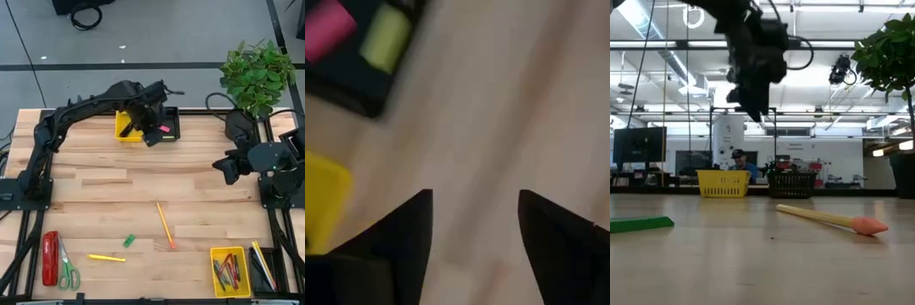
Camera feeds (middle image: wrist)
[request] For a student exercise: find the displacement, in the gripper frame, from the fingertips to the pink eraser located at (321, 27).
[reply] 4.5 inches to the left; 3.0 inches up; 5.5 inches forward
